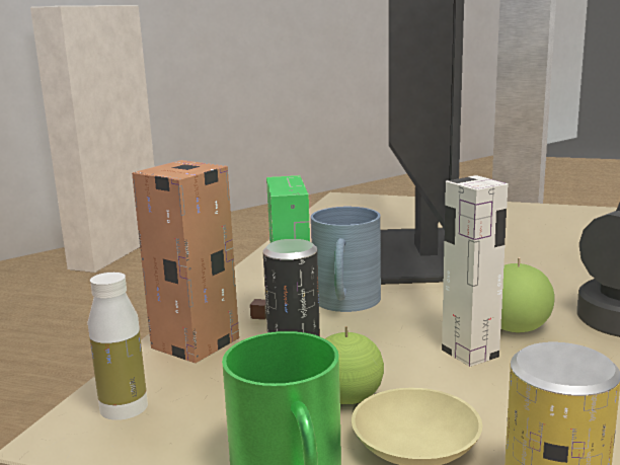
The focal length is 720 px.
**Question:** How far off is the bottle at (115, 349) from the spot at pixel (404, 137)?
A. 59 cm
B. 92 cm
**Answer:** A

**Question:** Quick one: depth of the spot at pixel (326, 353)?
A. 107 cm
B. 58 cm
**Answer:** B

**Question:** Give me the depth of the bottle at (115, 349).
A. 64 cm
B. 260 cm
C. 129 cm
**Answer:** A

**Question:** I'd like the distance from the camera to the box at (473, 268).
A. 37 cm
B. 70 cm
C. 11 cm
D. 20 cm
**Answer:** B

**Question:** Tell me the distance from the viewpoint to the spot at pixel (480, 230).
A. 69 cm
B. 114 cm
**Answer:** A

